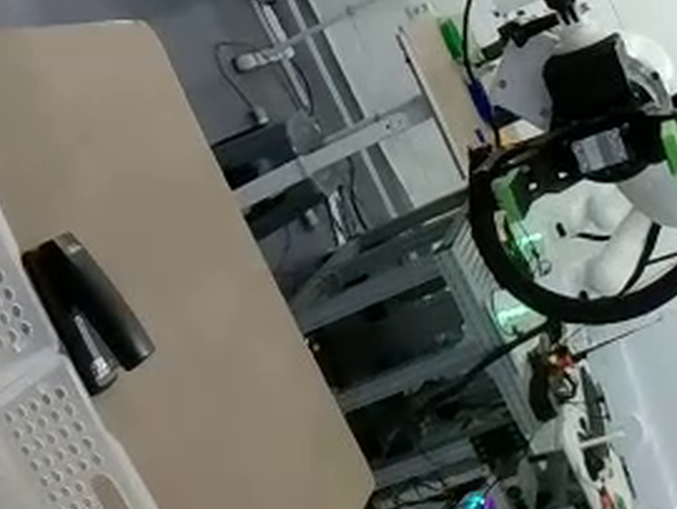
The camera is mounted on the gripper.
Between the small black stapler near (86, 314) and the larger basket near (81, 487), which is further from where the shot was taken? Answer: The small black stapler
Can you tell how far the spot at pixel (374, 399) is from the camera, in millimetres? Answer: 2577 millimetres
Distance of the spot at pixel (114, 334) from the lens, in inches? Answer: 26.0 inches
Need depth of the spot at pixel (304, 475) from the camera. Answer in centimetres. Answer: 91.6 centimetres
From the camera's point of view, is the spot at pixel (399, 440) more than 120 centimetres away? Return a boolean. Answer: True
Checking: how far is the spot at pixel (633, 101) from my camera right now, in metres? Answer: 0.548 metres
